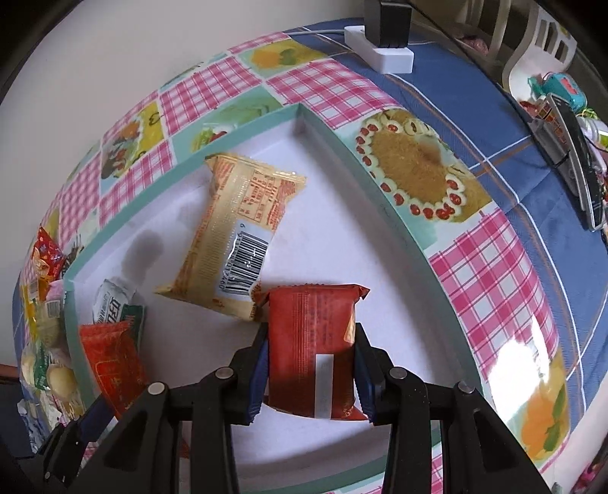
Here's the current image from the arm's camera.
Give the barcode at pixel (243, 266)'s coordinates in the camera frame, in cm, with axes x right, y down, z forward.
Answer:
(-3.2, 0.0, 11.4)
